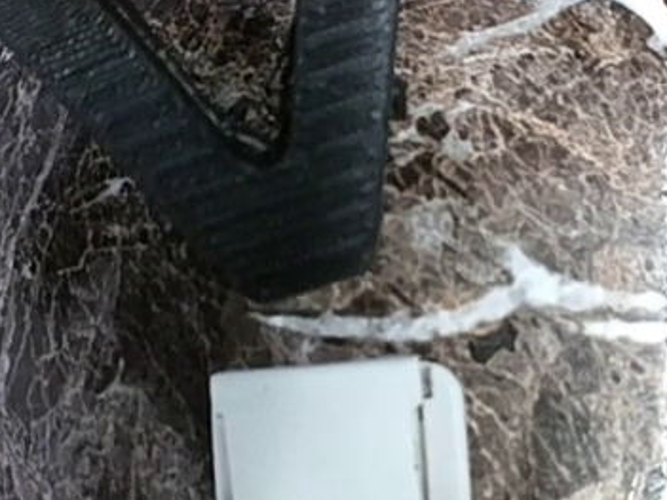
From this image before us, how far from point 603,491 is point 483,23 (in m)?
0.088

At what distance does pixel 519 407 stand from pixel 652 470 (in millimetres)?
26

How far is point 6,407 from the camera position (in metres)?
0.116

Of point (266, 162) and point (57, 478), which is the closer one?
point (266, 162)

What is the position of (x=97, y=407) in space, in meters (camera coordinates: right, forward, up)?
(-0.044, 0.113, -0.029)

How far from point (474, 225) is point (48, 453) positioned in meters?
0.089

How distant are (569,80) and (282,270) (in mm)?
76

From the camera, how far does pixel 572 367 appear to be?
0.335 feet

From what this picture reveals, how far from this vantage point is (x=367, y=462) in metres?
0.077

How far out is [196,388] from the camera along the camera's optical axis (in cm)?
11.1

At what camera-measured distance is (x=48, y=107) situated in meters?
0.130

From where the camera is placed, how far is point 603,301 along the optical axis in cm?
10.4

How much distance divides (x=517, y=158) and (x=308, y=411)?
6.0 centimetres

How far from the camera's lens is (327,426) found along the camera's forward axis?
0.256 feet

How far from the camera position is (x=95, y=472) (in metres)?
0.110

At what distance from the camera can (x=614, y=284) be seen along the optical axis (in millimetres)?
104

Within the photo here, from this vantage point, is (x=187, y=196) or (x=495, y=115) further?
(x=495, y=115)

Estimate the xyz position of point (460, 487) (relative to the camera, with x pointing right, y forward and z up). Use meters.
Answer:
(0.016, 0.079, -0.030)

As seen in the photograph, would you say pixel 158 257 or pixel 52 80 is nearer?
pixel 52 80

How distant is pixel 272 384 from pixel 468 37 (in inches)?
3.01

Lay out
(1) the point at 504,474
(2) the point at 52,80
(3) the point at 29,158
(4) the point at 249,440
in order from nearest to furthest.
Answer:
(2) the point at 52,80
(4) the point at 249,440
(1) the point at 504,474
(3) the point at 29,158

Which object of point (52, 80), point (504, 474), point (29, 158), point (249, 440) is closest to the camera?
point (52, 80)

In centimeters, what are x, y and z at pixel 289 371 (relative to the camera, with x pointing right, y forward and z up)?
(-0.5, 8.0, -1.5)
